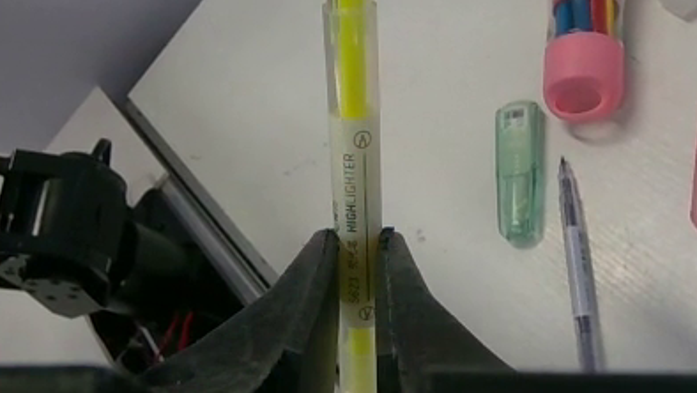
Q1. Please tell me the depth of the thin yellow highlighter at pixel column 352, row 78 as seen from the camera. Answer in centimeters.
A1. 12.8 cm.

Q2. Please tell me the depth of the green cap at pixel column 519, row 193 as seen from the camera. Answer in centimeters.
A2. 38.2 cm.

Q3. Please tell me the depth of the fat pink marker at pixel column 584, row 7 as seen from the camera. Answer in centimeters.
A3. 37.9 cm.

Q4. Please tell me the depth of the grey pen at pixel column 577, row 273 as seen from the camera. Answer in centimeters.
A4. 34.7 cm.

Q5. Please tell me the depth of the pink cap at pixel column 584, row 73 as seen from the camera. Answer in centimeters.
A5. 36.0 cm.

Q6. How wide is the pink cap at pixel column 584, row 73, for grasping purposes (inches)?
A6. 1.6 in.

